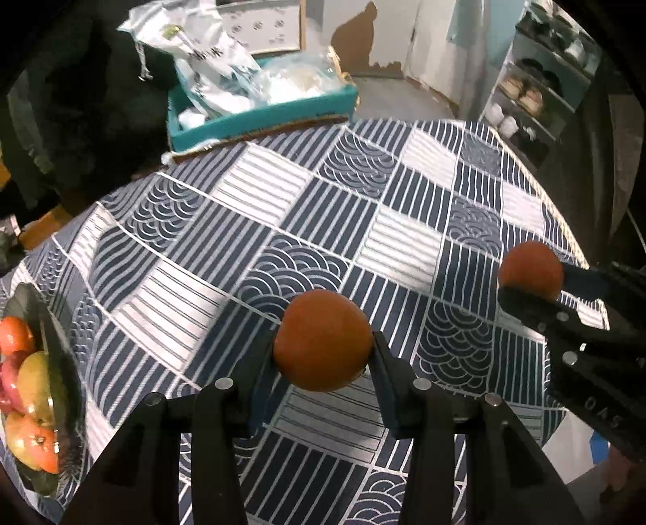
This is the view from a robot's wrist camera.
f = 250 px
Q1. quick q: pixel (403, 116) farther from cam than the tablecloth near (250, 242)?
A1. yes

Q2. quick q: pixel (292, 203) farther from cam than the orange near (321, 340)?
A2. yes

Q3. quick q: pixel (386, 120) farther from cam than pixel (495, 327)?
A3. yes

